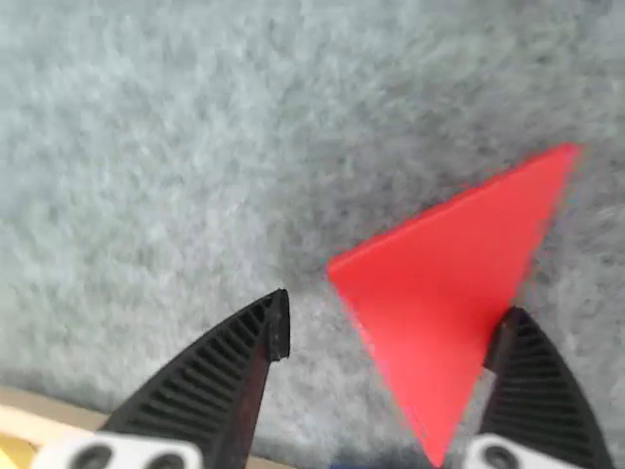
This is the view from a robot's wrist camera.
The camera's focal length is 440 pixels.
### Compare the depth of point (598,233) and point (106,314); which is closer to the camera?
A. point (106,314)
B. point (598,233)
B. point (598,233)

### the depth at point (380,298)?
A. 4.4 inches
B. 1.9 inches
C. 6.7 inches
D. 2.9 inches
A. 4.4 inches

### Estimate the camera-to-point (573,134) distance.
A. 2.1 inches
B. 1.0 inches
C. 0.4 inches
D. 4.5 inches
D. 4.5 inches

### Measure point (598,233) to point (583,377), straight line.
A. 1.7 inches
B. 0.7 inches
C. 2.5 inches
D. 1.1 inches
A. 1.7 inches

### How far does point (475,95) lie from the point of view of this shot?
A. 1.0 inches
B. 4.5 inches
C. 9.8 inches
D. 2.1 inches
B. 4.5 inches

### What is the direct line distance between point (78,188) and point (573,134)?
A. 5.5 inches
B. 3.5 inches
A. 5.5 inches

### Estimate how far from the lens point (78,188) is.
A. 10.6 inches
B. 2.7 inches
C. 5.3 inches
C. 5.3 inches

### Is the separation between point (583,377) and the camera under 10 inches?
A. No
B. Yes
B. Yes

